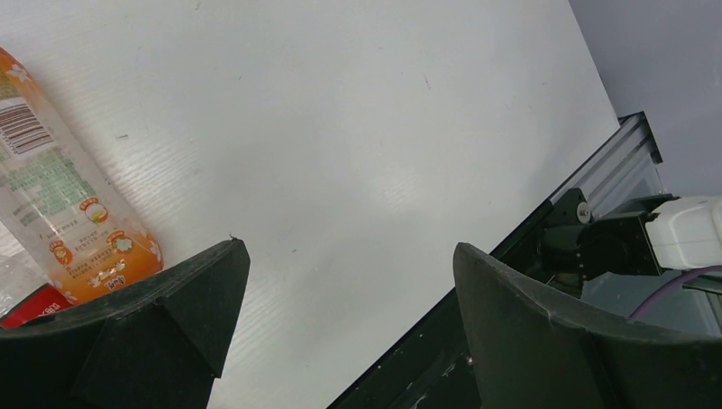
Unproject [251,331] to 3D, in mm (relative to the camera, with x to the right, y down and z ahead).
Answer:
(-97, 113, 346)

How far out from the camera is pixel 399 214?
1.377ft

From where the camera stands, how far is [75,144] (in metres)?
0.261

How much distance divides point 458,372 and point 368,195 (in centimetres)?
22.8

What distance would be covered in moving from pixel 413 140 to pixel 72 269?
324 millimetres

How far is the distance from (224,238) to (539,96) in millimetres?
441

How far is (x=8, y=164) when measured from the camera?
0.753 ft

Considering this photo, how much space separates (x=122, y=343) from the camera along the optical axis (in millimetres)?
73

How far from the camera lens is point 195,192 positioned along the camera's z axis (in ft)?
1.085

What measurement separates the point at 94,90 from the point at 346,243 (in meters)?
0.248

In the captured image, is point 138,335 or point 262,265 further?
point 262,265

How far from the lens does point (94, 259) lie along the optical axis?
9.59 inches

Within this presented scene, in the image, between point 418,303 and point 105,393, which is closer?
point 105,393

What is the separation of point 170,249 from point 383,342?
22.5 centimetres

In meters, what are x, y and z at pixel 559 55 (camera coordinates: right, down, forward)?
(0.280, -0.210, 0.548)

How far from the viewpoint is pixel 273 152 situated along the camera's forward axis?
1.188 feet

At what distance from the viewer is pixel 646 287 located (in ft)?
2.020

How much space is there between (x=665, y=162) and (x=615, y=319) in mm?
730

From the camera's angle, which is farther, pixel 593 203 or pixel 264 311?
pixel 593 203

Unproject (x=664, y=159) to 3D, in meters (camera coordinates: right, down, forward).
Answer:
(0.504, -0.074, 0.641)

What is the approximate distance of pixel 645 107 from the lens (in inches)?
24.32

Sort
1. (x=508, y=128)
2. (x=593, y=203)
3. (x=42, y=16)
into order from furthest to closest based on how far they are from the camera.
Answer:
(x=593, y=203) → (x=508, y=128) → (x=42, y=16)

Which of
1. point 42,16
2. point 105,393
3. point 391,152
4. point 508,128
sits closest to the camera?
point 105,393
